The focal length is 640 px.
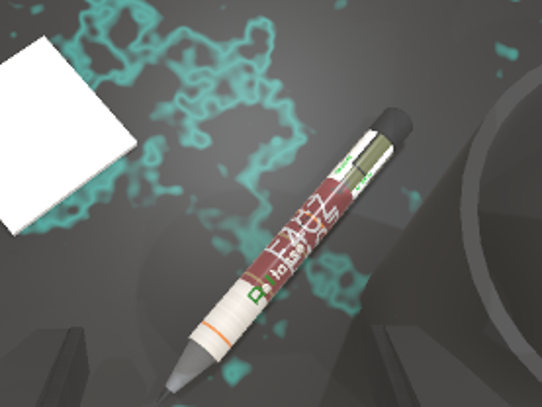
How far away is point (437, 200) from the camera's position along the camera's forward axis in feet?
0.43

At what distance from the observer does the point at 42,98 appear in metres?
0.21

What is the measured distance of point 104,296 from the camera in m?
0.19

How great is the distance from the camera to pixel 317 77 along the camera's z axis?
0.23 meters

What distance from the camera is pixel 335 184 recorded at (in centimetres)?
20.3

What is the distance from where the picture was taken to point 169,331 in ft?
0.63

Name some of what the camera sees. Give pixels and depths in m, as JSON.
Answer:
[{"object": "tile", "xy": [28, 134], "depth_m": 0.203}, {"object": "marker", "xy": [288, 249], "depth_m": 0.194}]
